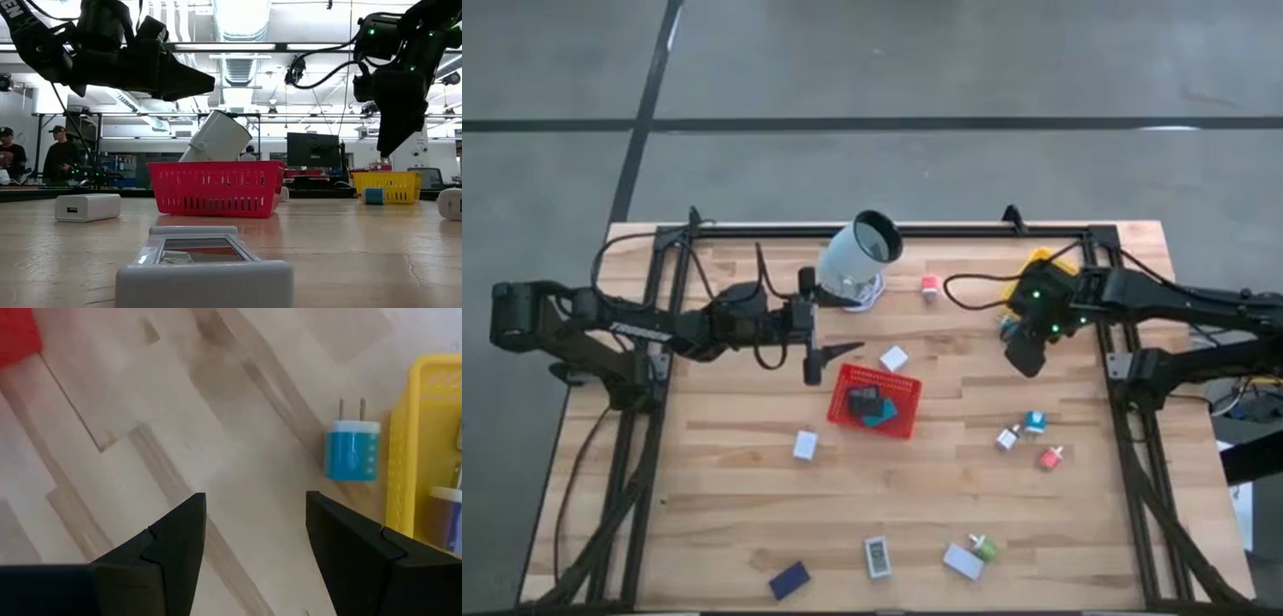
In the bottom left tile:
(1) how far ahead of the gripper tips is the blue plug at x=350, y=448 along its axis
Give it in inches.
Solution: 2.3 inches.
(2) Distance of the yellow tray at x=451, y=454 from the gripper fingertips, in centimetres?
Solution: 14.6 centimetres.
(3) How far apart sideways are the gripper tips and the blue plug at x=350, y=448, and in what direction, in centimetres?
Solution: Right 5.6 centimetres.
